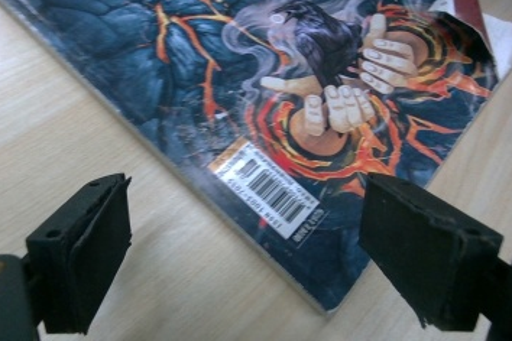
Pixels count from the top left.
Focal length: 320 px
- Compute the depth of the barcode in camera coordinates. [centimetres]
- 12.2 cm
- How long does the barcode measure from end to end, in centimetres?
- 4.2 cm
